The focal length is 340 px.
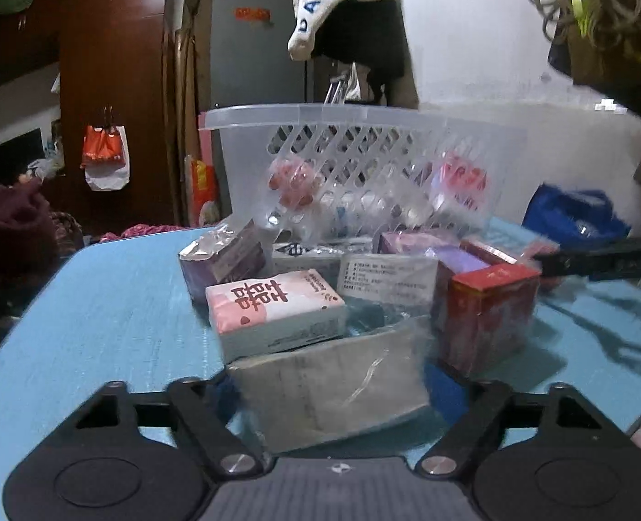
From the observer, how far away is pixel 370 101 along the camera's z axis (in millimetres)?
1346

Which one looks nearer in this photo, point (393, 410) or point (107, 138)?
point (393, 410)

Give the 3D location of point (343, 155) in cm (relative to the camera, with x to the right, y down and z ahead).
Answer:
(1.6, -7.8, 24.4)

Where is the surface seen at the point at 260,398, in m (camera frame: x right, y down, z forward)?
(-0.024, 0.053, 0.122)

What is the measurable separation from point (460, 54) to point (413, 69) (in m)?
0.299

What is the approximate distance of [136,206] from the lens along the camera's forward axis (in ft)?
6.902

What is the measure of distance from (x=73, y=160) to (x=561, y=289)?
2.613 m

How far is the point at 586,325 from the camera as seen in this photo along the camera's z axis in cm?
19.6

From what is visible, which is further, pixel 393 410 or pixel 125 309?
pixel 125 309

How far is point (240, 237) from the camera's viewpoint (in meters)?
0.236

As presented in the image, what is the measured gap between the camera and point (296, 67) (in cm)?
244.3

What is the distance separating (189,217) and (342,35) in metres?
1.769

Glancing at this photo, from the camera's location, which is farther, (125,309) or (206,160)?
(206,160)

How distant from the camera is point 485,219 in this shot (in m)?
0.305

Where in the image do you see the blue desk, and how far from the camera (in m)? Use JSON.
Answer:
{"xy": [95, 318], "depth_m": 0.210}

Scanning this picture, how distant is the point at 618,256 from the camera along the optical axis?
0.492 ft

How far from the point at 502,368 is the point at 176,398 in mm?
166

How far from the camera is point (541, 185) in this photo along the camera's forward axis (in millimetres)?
677
